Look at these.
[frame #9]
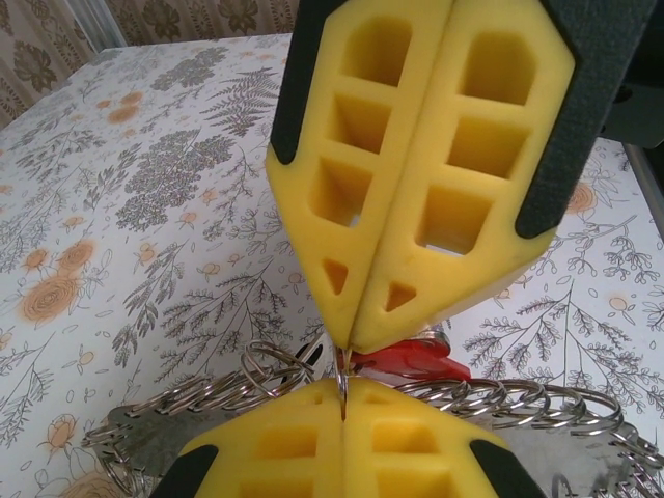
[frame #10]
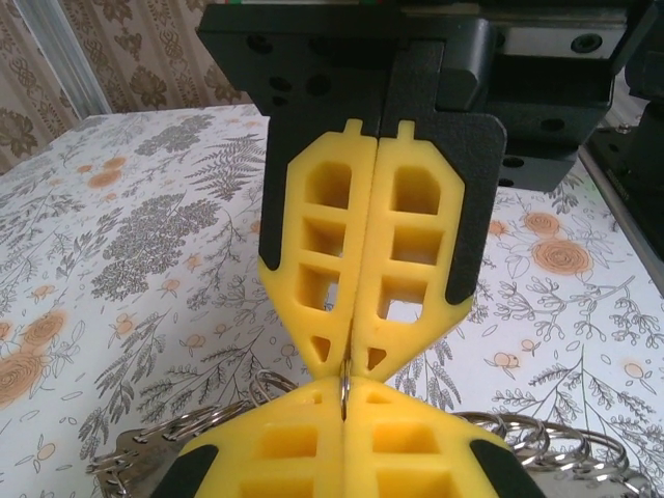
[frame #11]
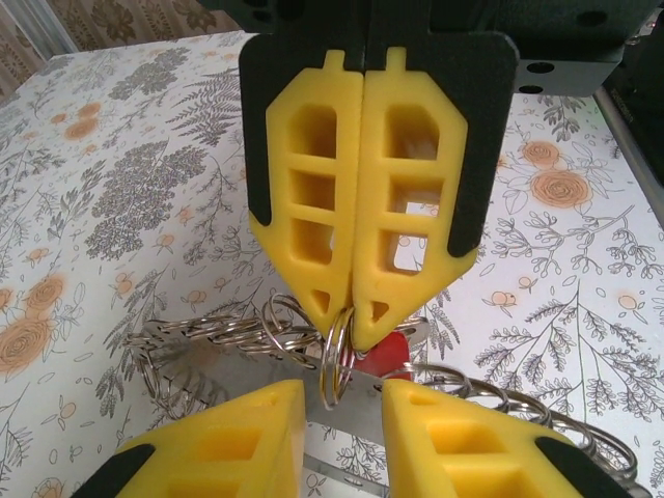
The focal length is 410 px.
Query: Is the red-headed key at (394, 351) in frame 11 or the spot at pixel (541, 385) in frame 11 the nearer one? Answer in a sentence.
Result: For the red-headed key at (394, 351) in frame 11 versus the spot at pixel (541, 385) in frame 11, closer to the camera is the red-headed key at (394, 351) in frame 11.
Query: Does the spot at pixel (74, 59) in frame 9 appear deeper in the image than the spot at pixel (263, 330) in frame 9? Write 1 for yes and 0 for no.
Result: 1
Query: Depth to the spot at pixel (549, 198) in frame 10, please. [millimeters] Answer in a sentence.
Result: The camera depth at the spot at pixel (549, 198) in frame 10 is 353 mm.
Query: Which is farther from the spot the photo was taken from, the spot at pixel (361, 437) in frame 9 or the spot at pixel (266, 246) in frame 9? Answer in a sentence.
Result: Of the two, the spot at pixel (361, 437) in frame 9 and the spot at pixel (266, 246) in frame 9, the farther is the spot at pixel (266, 246) in frame 9.
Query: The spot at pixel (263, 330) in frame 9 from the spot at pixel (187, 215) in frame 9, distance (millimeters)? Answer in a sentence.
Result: The spot at pixel (263, 330) in frame 9 and the spot at pixel (187, 215) in frame 9 are 147 mm apart.
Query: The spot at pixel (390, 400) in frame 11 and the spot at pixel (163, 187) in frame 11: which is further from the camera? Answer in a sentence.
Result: Of the spot at pixel (390, 400) in frame 11 and the spot at pixel (163, 187) in frame 11, the more remote from the camera is the spot at pixel (163, 187) in frame 11.
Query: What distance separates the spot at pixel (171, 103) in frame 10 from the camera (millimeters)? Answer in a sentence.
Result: The distance between the lens and the spot at pixel (171, 103) in frame 10 is 709 mm.
